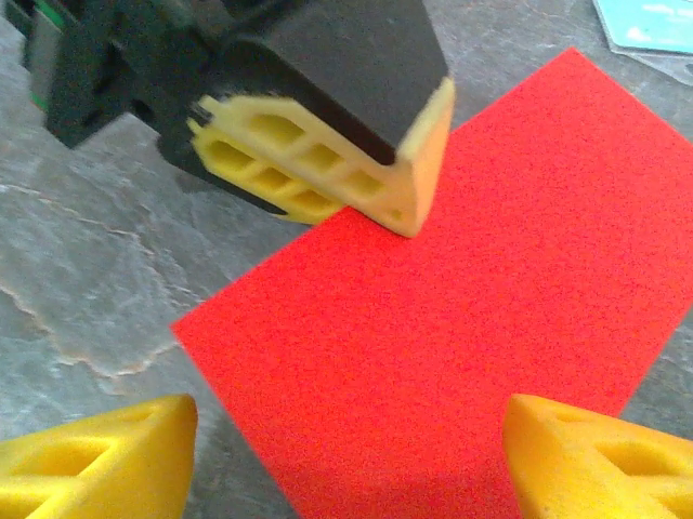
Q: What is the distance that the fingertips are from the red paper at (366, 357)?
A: 0.017 meters
